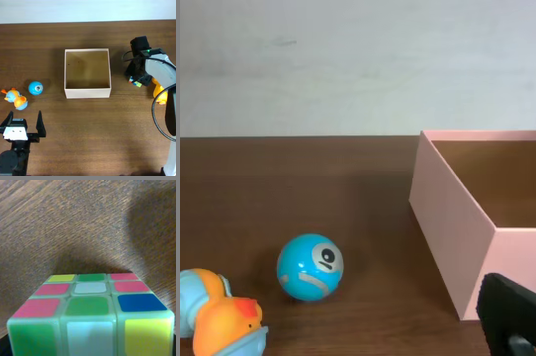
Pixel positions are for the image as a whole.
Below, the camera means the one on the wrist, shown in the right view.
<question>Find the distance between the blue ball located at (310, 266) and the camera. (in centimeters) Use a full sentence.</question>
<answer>Seen from the camera, the blue ball located at (310, 266) lies at a depth of 25.9 centimeters.</answer>
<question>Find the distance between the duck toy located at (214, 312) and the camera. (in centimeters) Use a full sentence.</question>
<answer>Seen from the camera, the duck toy located at (214, 312) lies at a depth of 22.0 centimeters.</answer>
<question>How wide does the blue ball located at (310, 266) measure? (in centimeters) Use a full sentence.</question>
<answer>To fit around the blue ball located at (310, 266), the fingers should spread 5.6 centimeters.</answer>
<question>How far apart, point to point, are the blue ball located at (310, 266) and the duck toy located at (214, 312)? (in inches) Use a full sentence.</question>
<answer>The direct distance between the blue ball located at (310, 266) and the duck toy located at (214, 312) works out to 3.0 inches.</answer>
